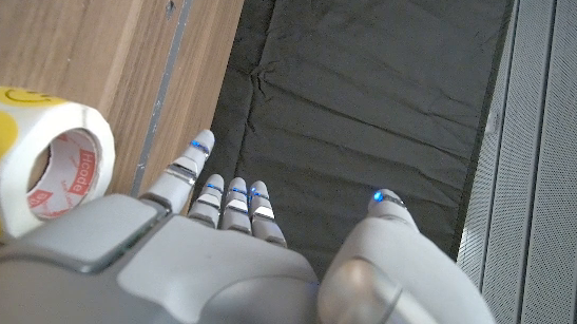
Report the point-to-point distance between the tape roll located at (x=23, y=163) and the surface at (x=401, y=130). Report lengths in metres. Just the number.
0.813
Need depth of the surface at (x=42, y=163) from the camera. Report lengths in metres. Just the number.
0.126
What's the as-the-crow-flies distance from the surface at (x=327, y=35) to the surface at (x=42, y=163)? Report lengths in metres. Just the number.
0.717
